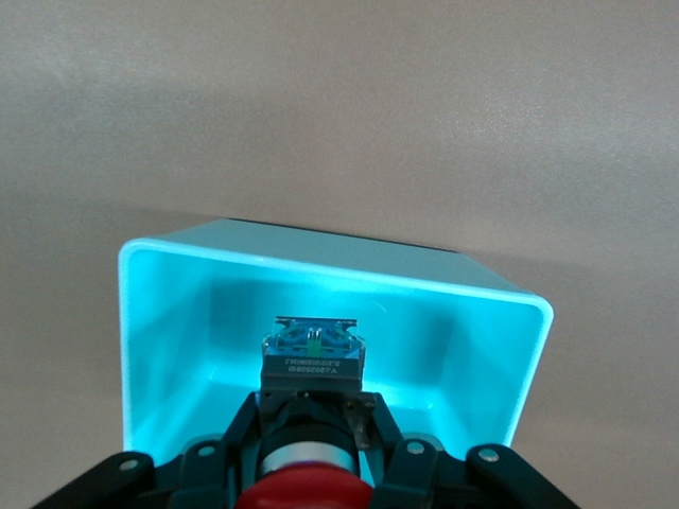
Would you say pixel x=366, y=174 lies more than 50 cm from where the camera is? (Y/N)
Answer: N.
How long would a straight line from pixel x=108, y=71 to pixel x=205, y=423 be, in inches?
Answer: 6.6 in.
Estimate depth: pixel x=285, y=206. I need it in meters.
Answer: 0.195 m.
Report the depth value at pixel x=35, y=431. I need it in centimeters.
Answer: 23.7 cm.
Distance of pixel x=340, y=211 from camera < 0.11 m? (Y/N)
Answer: N.
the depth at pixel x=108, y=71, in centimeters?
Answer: 17.9 cm.
